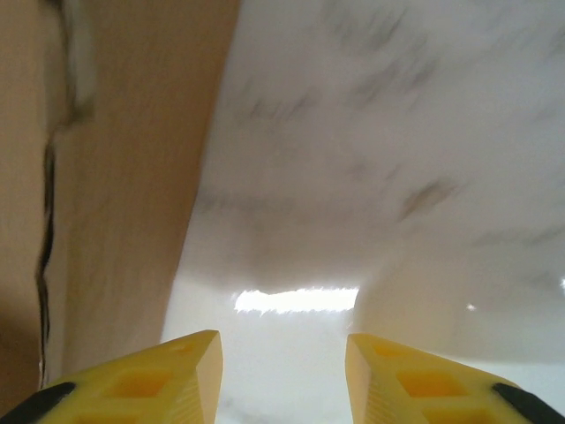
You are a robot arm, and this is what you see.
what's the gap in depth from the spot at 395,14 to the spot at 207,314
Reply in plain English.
Approximately 4.4 cm.
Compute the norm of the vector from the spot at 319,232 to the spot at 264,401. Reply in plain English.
About 6.9 cm.
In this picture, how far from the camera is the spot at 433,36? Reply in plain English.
Maybe 6.9 cm.
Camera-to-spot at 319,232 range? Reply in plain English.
It's 9.2 cm away.
